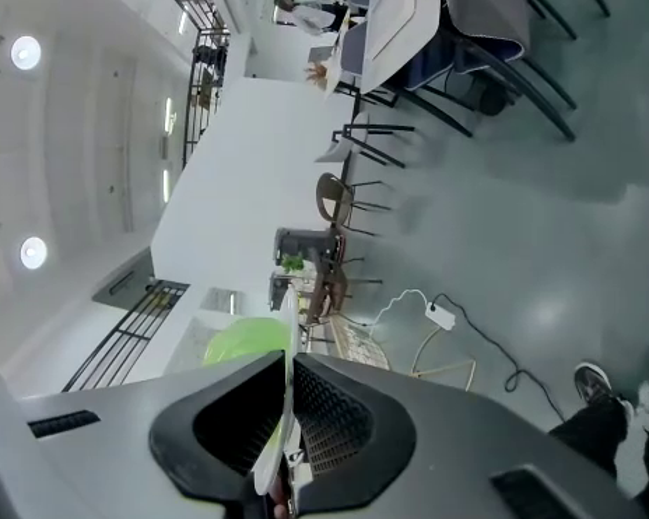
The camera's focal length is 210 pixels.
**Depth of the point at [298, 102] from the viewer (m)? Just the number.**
2.80

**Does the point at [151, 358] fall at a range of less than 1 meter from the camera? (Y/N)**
N

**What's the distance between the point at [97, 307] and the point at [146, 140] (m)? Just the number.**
5.39

